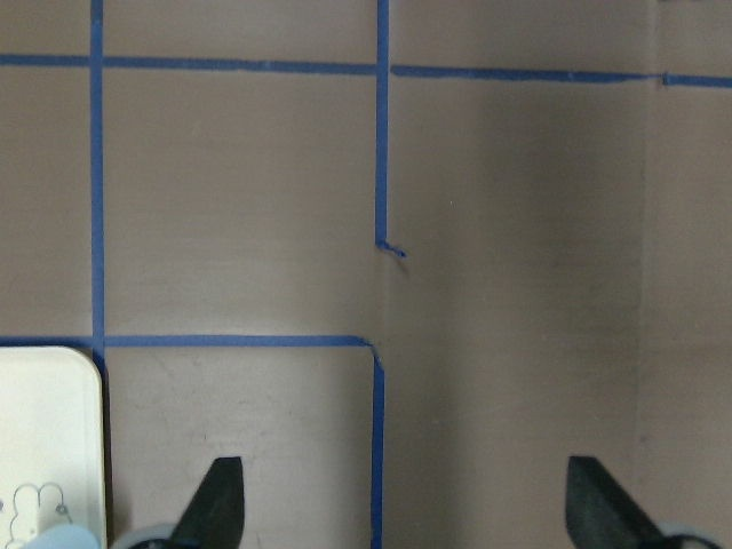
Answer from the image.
Distance (pixel x=5, y=470, pixel x=532, y=334) (centimetres)	47.4
Distance (pixel x=55, y=73, pixel x=125, y=455) (centimetres)	33.0
Distance (pixel x=499, y=55, pixel x=562, y=329) (centimetres)	25.0
pixel x=509, y=164 z-depth (centimetres)	46.9
